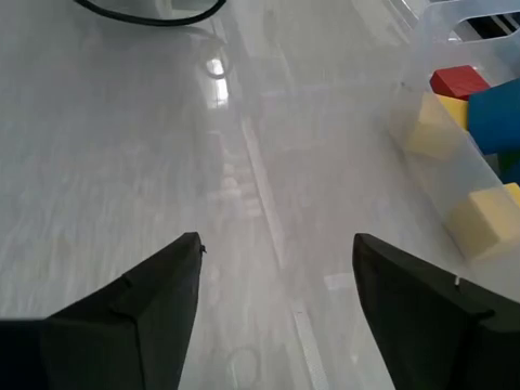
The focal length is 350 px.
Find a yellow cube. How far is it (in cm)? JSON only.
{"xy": [488, 225], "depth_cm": 18.3}
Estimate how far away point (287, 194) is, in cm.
23.7
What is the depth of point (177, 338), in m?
0.08
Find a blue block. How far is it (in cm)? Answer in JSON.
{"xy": [503, 112], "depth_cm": 20.9}
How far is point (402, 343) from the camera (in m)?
0.08
